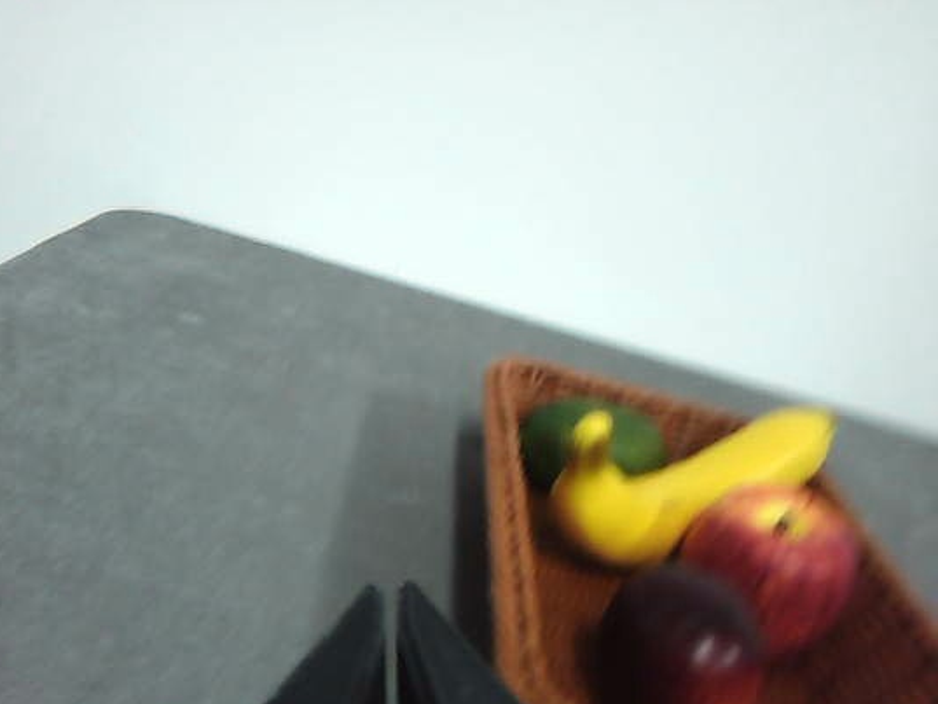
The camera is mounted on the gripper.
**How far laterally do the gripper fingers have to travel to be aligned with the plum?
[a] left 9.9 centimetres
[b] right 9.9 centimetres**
b

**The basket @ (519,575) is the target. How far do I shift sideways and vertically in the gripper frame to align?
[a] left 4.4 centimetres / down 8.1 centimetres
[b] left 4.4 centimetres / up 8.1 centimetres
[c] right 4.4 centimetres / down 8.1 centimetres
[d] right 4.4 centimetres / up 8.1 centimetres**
c

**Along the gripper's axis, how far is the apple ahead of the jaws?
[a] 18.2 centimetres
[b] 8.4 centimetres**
a

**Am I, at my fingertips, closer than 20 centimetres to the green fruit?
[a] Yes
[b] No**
b

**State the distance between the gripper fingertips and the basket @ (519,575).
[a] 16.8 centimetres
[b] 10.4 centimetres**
a

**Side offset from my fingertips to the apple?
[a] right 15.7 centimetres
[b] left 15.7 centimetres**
a

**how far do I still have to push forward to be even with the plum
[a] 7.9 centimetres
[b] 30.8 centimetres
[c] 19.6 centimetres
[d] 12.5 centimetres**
d

